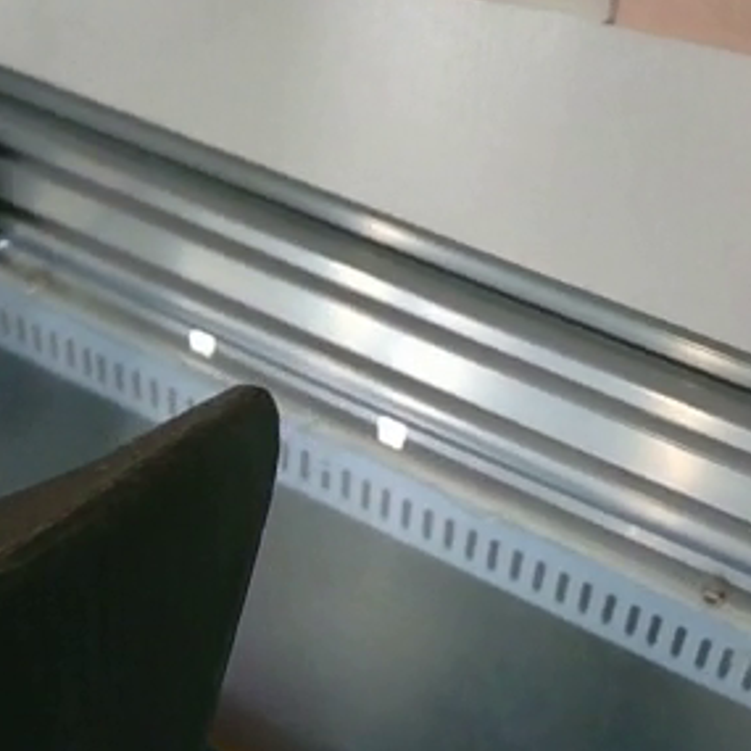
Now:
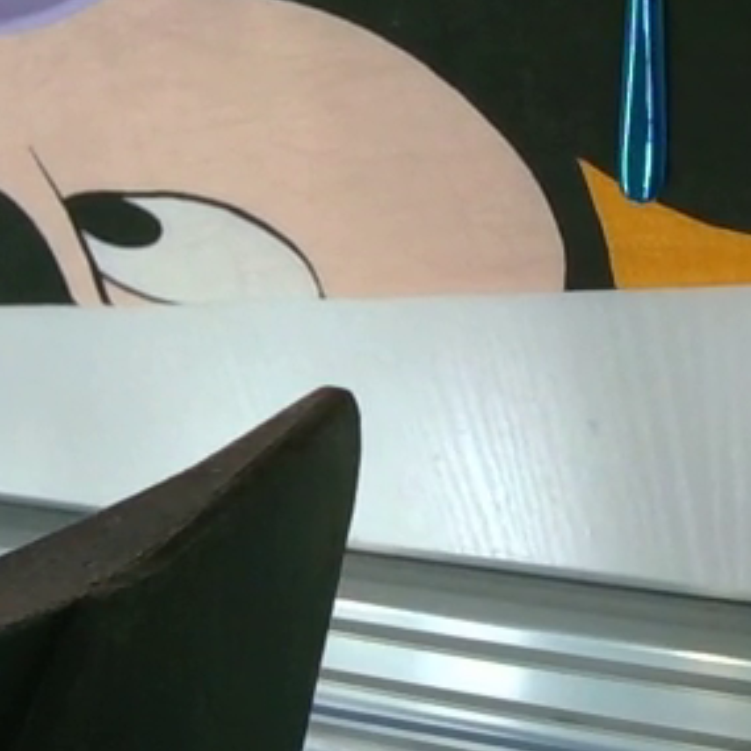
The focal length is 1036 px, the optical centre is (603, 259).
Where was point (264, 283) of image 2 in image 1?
out of view
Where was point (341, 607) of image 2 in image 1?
[470, 321]
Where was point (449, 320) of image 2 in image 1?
[708, 72]
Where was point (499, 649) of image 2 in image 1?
[597, 395]
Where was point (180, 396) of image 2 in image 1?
[426, 83]
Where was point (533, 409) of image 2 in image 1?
[741, 172]
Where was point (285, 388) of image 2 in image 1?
[528, 99]
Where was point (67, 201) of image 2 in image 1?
out of view
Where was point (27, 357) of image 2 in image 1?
[301, 11]
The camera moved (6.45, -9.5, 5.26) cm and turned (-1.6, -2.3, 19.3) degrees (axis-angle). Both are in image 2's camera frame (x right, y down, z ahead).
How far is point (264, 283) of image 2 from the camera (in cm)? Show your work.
Same point in image 1: out of view, so can't triangulate
Depth ≈ 28.5 cm
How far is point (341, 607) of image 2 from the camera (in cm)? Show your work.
Same point in image 1: (470, 321)
Lens distortion: small
Without the rotation = (470, 321) rotated by (1.6, 2.3, -19.3) degrees = (534, 326)
Disparity in y = 326 - 607 = -281 px
Pixels from centre = 326 - 259 = 67 px
Depth = (focal length × move down - pixels from centre × move ahead) / disparity = (1036 × (-9.5) - 67 × 5.26) / (-281) = (-9842 - 352.42) / (-281) = -10194.42 / (-281) = 36.3 cm
